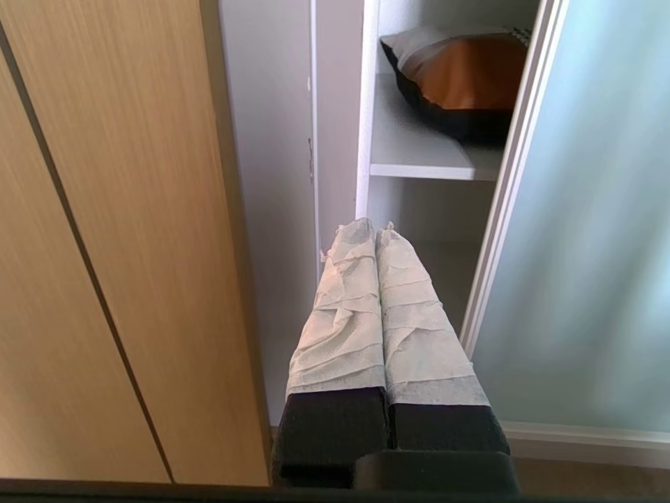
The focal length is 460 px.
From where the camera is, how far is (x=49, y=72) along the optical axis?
0.361 metres

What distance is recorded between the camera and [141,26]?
0.339 meters

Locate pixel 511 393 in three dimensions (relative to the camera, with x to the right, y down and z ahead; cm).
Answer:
(29.9, 24.1, 77.4)

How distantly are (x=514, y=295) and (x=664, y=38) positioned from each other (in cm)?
33.8

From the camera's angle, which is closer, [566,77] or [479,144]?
[566,77]

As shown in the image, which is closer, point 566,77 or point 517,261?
point 566,77

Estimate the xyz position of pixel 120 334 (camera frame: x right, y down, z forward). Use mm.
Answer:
(-260, 101, 545)

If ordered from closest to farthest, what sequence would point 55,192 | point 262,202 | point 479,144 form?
1. point 55,192
2. point 262,202
3. point 479,144

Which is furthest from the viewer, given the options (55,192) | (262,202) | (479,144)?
(479,144)

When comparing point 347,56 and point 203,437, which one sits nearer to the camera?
point 347,56

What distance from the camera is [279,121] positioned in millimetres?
493

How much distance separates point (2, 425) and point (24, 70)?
21.95 inches

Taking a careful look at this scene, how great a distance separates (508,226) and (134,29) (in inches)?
18.06

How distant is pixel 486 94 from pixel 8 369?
74.3 centimetres

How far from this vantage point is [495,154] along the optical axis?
2.182 feet

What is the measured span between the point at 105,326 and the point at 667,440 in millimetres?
959

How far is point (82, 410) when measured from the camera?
0.631m

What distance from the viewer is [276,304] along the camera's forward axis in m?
0.647

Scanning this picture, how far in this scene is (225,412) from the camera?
2.050 ft

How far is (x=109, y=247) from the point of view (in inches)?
18.32

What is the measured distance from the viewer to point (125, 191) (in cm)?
42.6

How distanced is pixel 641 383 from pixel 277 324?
0.594 m

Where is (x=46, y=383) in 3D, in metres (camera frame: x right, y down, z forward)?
(-0.387, 0.177, 0.599)
